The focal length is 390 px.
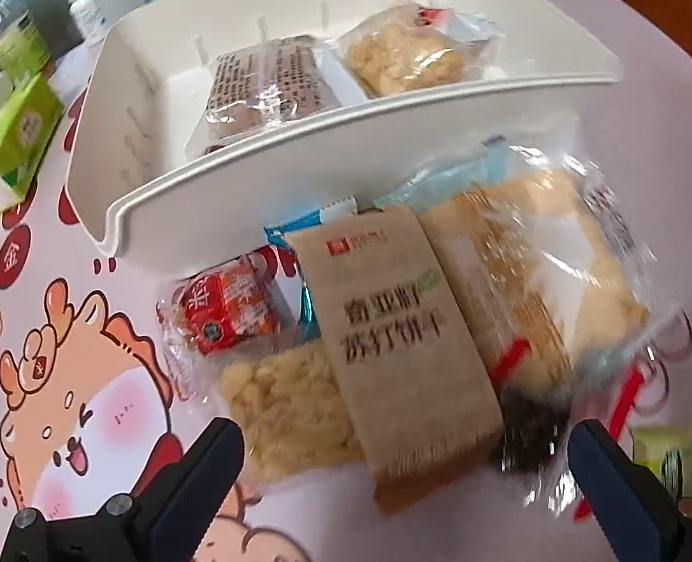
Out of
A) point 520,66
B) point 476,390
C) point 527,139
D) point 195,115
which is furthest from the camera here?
point 195,115

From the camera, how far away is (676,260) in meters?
0.20

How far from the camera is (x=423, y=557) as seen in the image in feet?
0.50

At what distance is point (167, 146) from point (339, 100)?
0.14 metres

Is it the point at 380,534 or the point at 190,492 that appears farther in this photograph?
the point at 380,534

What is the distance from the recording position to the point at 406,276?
169mm

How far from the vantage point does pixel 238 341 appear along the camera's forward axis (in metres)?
0.18

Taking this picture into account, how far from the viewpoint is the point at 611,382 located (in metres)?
0.16

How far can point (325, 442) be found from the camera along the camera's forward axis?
0.15 meters

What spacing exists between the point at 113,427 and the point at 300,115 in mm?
215

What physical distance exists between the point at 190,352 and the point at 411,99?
6.19 inches

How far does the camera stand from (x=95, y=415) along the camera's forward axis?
0.635 feet

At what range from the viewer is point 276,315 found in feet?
0.64

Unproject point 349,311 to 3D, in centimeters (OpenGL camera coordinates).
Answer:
(0.1, -1.3, -16.2)

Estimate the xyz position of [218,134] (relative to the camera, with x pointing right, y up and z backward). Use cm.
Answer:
(-8.4, 9.5, -23.3)

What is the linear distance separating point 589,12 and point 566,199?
0.43 meters

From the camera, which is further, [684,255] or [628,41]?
[628,41]

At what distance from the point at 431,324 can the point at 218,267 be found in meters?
0.12

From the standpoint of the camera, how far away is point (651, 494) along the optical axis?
0.06m

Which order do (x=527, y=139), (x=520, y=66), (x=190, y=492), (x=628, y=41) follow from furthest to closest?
(x=628, y=41) → (x=520, y=66) → (x=527, y=139) → (x=190, y=492)

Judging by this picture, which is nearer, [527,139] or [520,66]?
[527,139]

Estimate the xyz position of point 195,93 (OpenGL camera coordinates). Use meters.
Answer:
(-0.137, 0.165, -0.301)

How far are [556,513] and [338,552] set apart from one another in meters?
0.11
